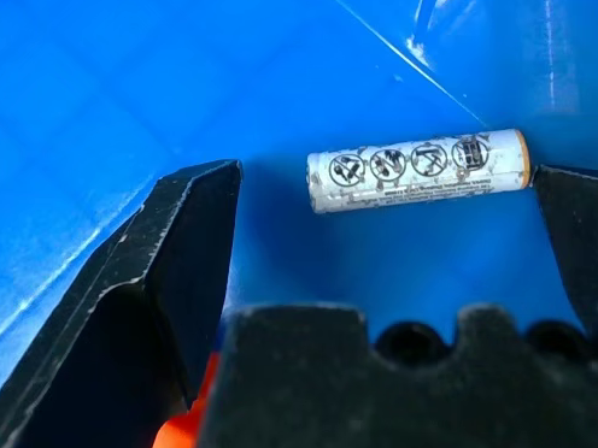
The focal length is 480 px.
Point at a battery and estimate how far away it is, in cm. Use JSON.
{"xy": [415, 171], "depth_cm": 9.8}
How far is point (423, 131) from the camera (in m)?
0.105
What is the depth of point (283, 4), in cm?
11.4
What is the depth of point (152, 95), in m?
0.112
